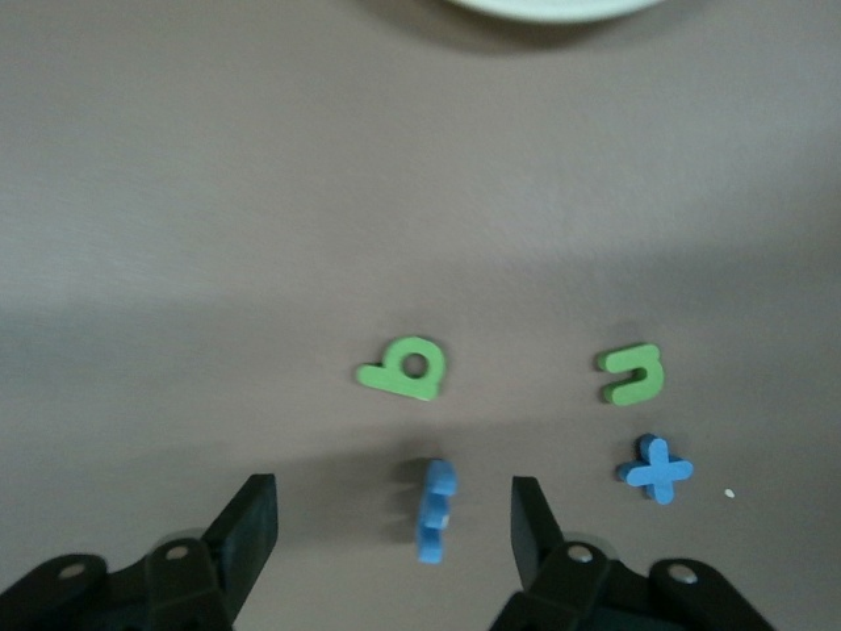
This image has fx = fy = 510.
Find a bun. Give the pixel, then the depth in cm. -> no bun in this image
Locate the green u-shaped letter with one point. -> (653, 373)
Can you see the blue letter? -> yes
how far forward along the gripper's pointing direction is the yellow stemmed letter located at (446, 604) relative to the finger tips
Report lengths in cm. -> not in the image
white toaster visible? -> no
